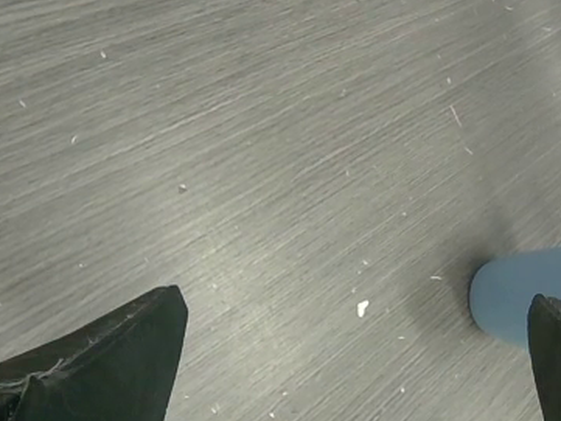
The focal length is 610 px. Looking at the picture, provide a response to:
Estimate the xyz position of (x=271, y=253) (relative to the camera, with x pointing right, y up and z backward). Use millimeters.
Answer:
(-4, -24, -336)

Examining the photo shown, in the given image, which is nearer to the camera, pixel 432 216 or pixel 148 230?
pixel 148 230

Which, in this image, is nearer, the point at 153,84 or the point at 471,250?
the point at 153,84

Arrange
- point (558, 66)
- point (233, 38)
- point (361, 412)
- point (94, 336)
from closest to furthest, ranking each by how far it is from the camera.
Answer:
1. point (94, 336)
2. point (233, 38)
3. point (361, 412)
4. point (558, 66)

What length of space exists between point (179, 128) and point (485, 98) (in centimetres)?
23.7

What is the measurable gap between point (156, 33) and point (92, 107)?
5.0cm

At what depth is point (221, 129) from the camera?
325 millimetres

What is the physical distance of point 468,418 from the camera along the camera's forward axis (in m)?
0.407

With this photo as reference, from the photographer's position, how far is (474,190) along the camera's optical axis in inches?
16.62

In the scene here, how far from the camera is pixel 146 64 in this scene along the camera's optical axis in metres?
0.308

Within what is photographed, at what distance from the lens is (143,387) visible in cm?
12.5

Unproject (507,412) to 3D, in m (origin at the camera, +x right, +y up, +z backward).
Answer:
(0.168, -0.150, -0.427)

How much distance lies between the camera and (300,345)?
34.1cm

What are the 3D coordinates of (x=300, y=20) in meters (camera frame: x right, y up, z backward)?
(0.012, 0.109, -0.355)

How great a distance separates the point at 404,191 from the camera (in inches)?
15.27

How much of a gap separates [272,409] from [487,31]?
30.8 cm

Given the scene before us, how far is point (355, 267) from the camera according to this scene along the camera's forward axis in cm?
36.4

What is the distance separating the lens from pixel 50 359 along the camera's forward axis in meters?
0.100

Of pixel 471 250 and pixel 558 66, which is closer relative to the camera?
pixel 471 250

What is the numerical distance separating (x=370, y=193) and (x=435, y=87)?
0.095 m

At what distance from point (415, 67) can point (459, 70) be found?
42 millimetres

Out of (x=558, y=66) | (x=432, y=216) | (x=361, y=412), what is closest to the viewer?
(x=361, y=412)

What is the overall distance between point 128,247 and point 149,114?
0.065 meters
